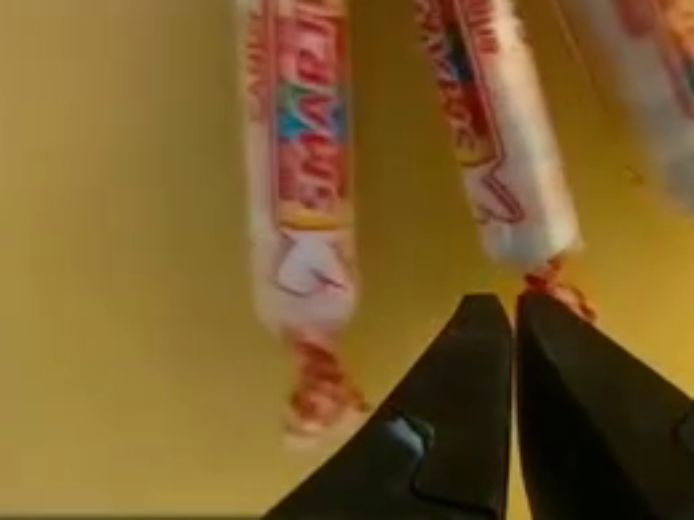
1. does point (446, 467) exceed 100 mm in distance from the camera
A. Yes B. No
B. No
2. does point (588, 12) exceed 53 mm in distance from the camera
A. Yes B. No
A. Yes
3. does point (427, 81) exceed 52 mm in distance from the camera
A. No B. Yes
B. Yes
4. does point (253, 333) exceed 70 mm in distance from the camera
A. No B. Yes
B. Yes
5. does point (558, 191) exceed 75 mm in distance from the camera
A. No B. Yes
B. Yes
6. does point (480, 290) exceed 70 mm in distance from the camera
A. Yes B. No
A. Yes
